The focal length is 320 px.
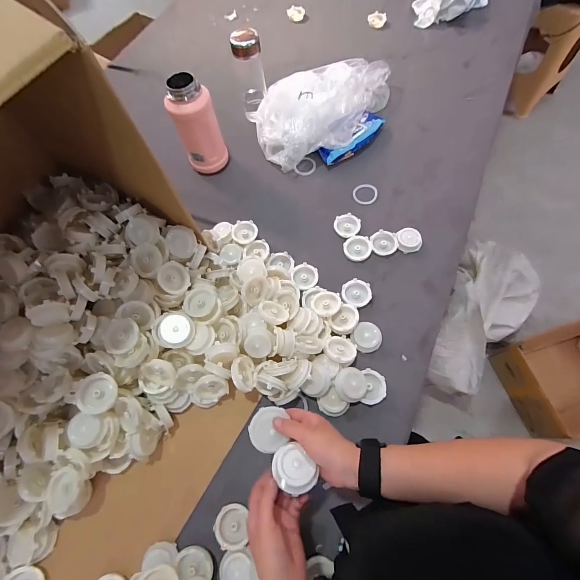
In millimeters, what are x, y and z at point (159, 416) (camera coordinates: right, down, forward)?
(-224, 217, 543)

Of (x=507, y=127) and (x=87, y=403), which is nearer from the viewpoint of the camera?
(x=87, y=403)

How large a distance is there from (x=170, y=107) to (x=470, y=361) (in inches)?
43.11

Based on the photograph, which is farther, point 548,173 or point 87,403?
point 548,173

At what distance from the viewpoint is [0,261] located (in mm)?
517

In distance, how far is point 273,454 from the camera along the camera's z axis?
1.344ft

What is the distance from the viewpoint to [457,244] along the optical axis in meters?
0.687

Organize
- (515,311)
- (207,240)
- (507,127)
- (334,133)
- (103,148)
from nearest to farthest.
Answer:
(103,148)
(207,240)
(334,133)
(515,311)
(507,127)

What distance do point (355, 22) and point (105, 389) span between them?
132.3cm

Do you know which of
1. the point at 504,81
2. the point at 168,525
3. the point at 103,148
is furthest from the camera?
the point at 504,81

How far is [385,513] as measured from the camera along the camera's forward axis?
1.148 ft

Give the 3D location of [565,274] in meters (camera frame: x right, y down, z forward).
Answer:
(1.252, -0.071, 1.433)

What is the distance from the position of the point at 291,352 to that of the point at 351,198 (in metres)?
0.418

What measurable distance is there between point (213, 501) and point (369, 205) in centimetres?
67.0

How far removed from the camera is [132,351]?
19.98 inches

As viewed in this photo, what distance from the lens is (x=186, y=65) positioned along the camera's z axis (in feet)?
3.589

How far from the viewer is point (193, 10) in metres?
1.147

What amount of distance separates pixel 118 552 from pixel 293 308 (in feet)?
1.654

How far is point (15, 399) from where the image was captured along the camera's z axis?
0.512 metres

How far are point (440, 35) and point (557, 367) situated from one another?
1347 millimetres

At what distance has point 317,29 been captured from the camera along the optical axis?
1.084m

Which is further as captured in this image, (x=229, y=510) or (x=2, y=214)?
(x=2, y=214)

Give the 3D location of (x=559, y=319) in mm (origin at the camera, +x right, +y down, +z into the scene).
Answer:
(1268, 141, 1489)
